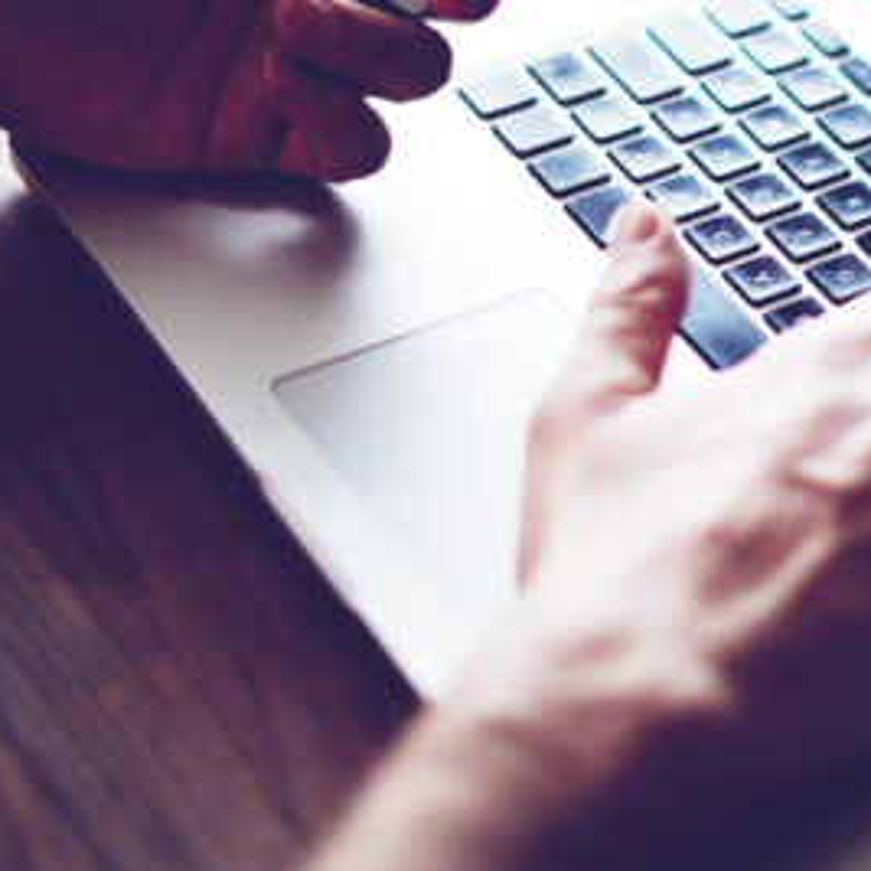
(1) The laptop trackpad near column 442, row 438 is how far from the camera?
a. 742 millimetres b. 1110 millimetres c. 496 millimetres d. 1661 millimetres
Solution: a
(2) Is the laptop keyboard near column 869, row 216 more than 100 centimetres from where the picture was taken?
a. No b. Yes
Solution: a
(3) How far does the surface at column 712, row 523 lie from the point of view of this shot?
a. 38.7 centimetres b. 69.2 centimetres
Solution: b
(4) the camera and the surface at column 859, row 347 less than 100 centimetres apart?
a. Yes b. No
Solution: a
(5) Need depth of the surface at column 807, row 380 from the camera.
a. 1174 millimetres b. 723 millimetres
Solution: b
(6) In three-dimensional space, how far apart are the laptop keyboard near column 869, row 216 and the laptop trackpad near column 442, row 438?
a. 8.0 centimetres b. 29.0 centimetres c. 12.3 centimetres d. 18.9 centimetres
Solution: c
